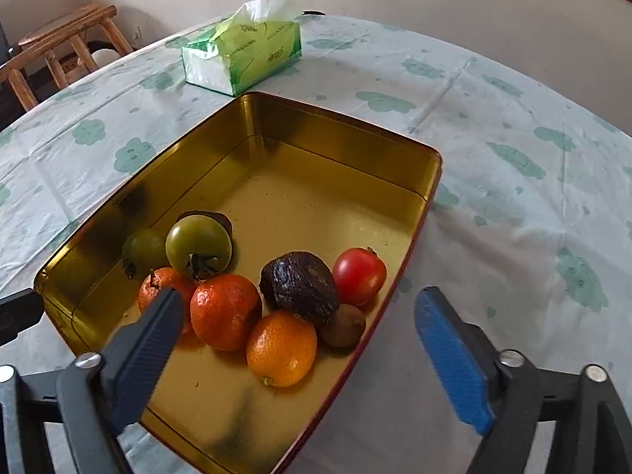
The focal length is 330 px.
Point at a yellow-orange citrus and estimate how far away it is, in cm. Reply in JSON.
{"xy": [281, 348], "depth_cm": 15.0}
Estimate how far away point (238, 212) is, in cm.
24.8
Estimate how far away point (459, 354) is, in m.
0.075
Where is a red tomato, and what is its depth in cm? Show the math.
Pixel: (358, 275)
Edge pixels: (335, 261), (379, 290)
Size in pixels = √((379 - 335)² + (290 - 261)²) = 53 px
Physical size ≈ 3.1 cm
Depth = focal length · physical size / size in pixels = 330 · 3.1 / 53 = 19.3 cm
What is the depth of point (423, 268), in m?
0.213
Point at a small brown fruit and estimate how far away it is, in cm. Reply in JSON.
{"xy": [344, 325], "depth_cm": 16.7}
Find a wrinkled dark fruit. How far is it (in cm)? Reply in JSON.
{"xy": [300, 287], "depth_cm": 15.3}
